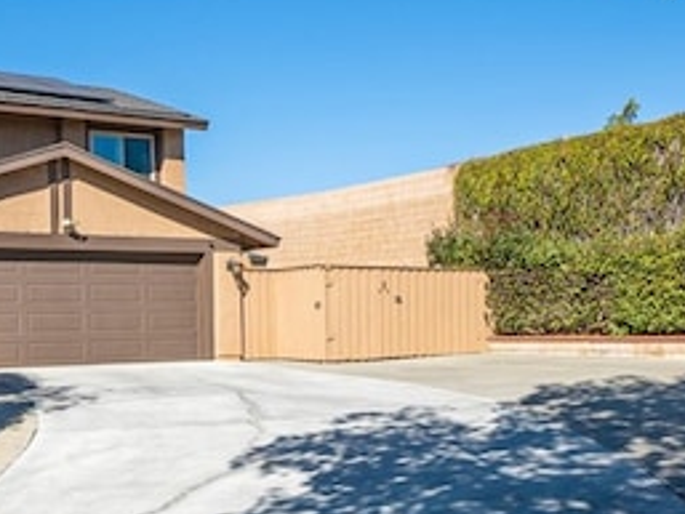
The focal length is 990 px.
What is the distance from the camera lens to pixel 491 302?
918 inches

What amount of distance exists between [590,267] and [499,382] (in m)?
6.18

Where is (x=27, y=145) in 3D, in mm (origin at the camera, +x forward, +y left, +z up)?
(23643, 7443, 2597)

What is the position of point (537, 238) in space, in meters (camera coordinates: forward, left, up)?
(22.81, -4.43, 0.38)

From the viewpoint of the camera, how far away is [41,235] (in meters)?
19.6

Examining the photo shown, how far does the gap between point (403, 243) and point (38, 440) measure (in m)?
16.8

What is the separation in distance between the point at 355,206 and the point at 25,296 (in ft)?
37.2

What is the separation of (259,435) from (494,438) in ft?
8.53

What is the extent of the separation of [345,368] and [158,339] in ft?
13.9

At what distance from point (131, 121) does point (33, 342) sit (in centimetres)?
731

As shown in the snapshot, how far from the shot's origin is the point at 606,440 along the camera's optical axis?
970 centimetres

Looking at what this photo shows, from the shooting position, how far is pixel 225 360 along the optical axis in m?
21.4

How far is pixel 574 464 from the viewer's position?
28.1 feet

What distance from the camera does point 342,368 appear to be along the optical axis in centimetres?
1962

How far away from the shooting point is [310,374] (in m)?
18.2

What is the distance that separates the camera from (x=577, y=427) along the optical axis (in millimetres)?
10646

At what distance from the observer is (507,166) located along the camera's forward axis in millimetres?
24174

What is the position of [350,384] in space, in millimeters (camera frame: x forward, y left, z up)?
(16029, -126, -2107)
